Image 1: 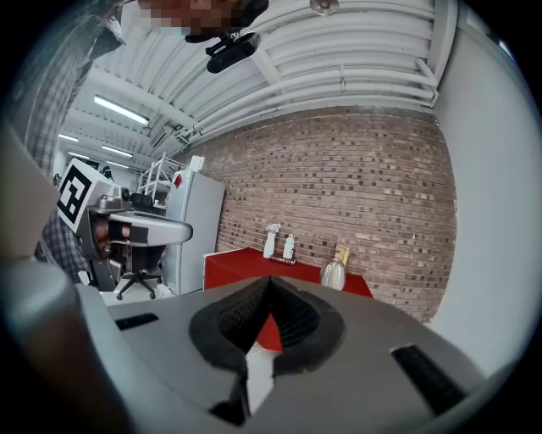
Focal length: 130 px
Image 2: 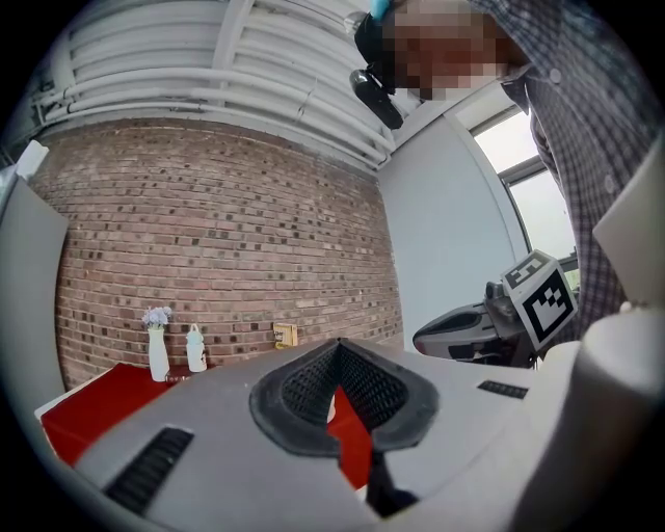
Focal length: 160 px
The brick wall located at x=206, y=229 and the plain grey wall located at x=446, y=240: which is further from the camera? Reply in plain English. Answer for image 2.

Looks like the plain grey wall.

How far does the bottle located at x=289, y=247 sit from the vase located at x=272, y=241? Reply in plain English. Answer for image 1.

approx 18 centimetres

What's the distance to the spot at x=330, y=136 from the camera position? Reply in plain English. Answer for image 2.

That's 121 centimetres.

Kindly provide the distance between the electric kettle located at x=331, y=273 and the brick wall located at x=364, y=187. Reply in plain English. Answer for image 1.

Around 84 centimetres.

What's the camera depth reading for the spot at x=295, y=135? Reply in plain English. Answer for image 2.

Approximately 117 centimetres.

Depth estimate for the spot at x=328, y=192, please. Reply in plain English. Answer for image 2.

Around 129 centimetres.

